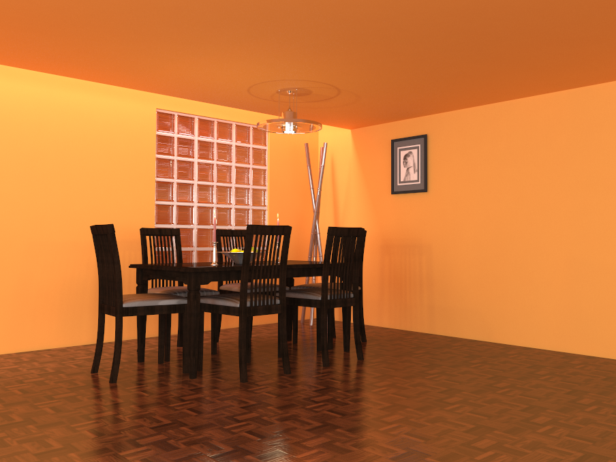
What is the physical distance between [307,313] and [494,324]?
6.08ft

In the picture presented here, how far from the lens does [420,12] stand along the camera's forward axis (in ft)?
8.56

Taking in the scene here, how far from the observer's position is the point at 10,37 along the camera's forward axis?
9.85 feet

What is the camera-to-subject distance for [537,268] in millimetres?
4045

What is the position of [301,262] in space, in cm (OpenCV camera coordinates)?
(-4, 21, 396)

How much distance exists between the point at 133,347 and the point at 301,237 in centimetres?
196

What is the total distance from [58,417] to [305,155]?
3558mm

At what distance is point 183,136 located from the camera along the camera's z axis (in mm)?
4751

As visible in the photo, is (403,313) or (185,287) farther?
(403,313)

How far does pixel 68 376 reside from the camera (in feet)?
10.6

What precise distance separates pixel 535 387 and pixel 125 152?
314cm

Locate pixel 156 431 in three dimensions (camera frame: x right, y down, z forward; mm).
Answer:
(-568, 752, 2293)

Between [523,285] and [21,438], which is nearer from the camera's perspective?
[21,438]

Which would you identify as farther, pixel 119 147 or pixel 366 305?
pixel 366 305

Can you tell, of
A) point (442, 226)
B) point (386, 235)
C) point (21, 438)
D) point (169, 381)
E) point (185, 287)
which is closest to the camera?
point (21, 438)

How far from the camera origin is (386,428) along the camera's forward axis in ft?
7.59

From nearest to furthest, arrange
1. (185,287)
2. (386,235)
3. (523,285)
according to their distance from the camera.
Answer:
(185,287) < (523,285) < (386,235)

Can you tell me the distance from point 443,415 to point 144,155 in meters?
2.99

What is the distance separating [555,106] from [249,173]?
97.4 inches

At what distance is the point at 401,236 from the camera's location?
4.92 meters

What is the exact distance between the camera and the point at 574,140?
12.7 feet

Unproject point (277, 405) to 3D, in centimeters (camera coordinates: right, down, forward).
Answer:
(-13, 76, 266)

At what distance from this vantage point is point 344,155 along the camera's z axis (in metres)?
5.43
